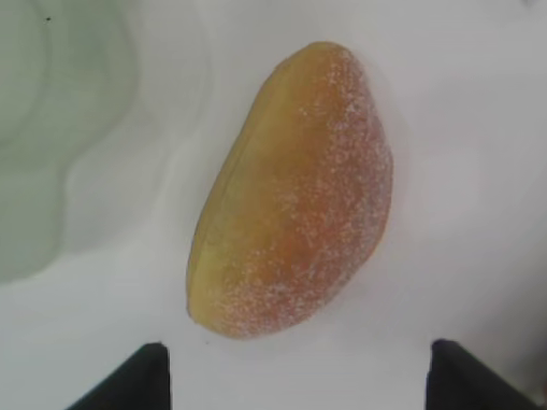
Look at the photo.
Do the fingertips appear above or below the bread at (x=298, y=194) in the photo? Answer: below
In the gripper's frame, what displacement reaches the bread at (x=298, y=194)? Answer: 0.1cm to the right, then 2.5cm up, then 6.6cm forward
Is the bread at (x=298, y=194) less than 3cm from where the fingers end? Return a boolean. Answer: false
